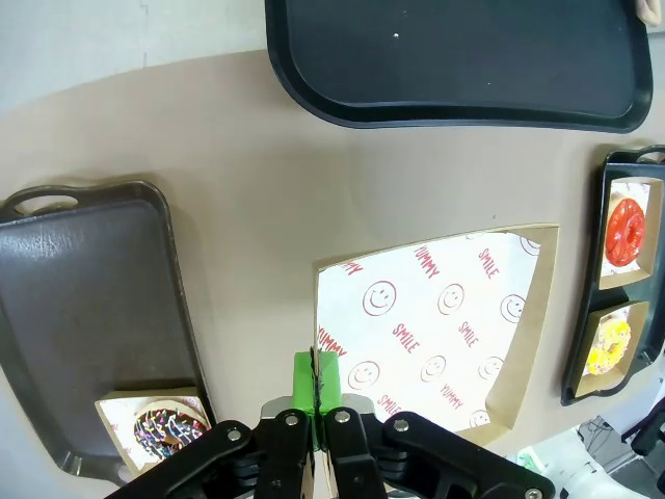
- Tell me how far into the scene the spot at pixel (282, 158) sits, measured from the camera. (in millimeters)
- 340 mm.
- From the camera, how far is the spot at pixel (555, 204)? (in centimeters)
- 40.2 cm.
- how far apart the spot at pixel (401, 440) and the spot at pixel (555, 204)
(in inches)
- 16.6 in.
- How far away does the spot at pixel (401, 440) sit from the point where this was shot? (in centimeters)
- 9.3 cm.
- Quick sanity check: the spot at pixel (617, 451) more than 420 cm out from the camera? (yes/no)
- No.
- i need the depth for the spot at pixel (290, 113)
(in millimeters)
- 329 mm.
